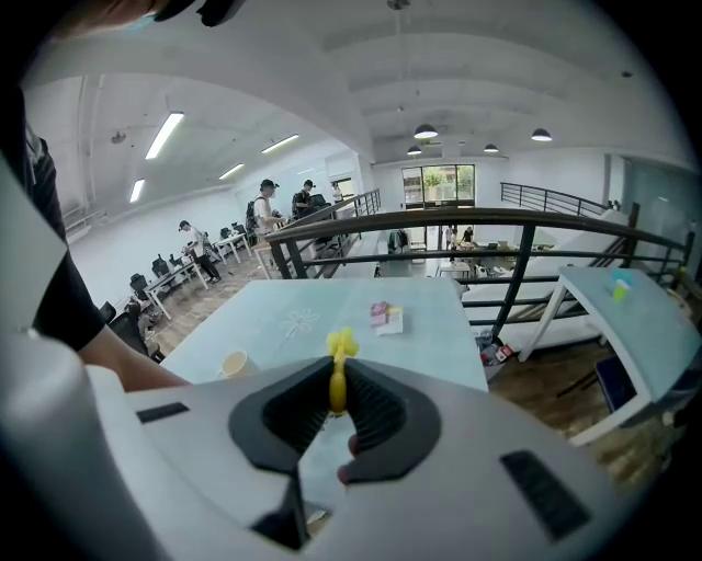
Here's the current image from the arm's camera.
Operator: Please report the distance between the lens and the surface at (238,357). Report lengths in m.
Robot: approx. 0.40 m
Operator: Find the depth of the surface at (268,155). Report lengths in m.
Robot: approx. 4.19 m
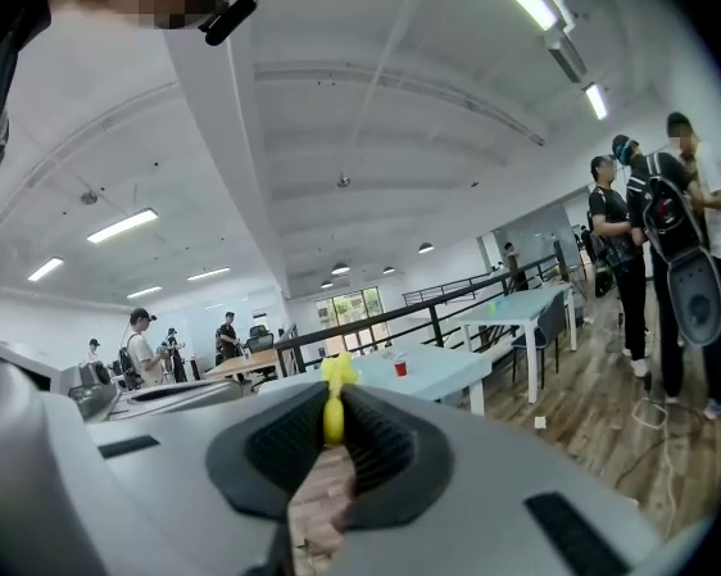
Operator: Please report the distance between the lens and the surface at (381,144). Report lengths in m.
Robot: approx. 2.90 m
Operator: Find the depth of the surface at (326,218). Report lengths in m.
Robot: approx. 4.92 m
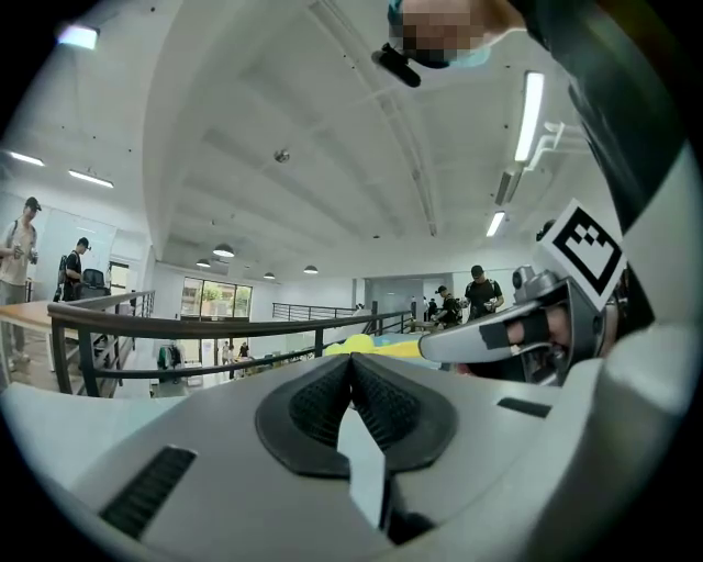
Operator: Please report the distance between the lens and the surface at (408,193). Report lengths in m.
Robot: approx. 3.41 m
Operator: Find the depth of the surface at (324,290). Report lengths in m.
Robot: approx. 6.22 m
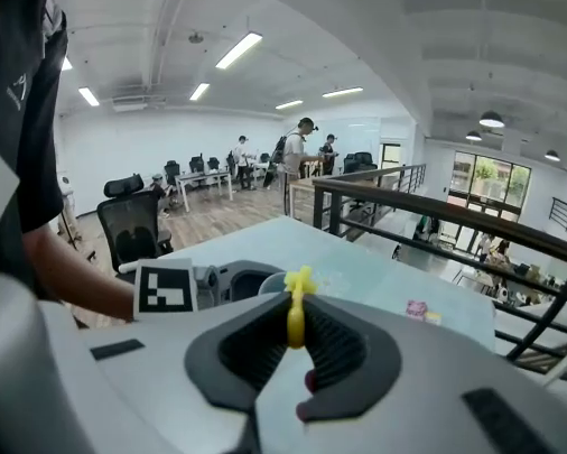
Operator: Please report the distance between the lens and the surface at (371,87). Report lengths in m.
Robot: approx. 3.35 m
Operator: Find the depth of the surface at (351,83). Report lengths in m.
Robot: approx. 3.58 m
